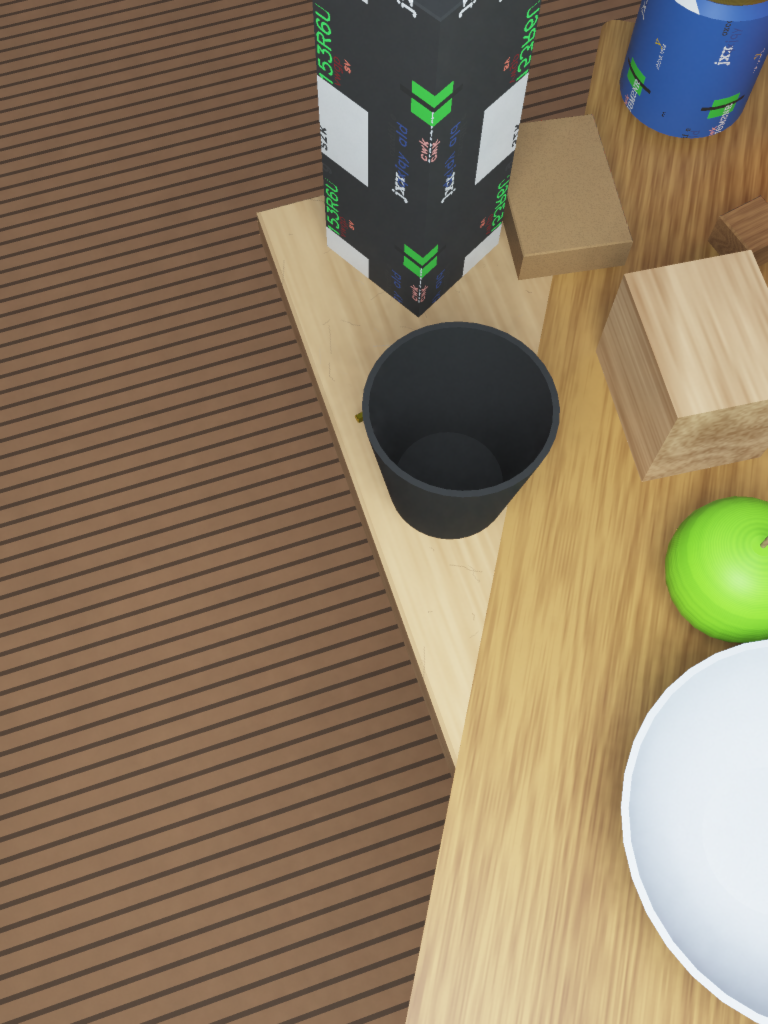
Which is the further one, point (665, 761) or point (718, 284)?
point (718, 284)

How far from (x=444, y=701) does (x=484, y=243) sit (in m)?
0.250

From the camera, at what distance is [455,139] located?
1.564 feet

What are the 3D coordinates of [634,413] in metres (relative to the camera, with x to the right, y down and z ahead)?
(0.125, -0.049, 0.540)

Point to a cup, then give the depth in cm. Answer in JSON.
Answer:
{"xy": [458, 424], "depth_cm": 55.0}

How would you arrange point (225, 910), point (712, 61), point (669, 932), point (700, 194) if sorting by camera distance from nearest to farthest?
point (669, 932)
point (712, 61)
point (700, 194)
point (225, 910)

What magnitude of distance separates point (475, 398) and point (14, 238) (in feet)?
3.863

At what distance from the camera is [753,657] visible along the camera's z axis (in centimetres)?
46.8

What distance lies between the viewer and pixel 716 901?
0.469m

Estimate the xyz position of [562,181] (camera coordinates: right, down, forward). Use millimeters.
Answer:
(98, -182, 595)

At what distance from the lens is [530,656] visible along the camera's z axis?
515mm

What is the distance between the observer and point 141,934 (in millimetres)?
1167

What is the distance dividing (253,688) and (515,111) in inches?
34.95

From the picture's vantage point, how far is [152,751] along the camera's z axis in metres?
1.242

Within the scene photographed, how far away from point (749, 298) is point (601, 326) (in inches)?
3.67

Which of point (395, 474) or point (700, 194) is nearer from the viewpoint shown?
point (395, 474)

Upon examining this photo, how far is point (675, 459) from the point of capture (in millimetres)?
533

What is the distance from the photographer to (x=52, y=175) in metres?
1.554
